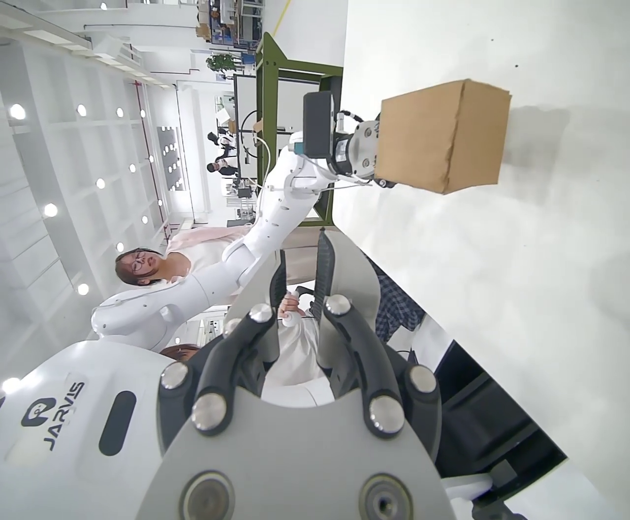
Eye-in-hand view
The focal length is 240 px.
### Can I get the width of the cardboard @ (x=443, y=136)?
Around 11.2 cm across.

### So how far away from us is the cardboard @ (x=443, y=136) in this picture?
Maybe 18.1 cm.

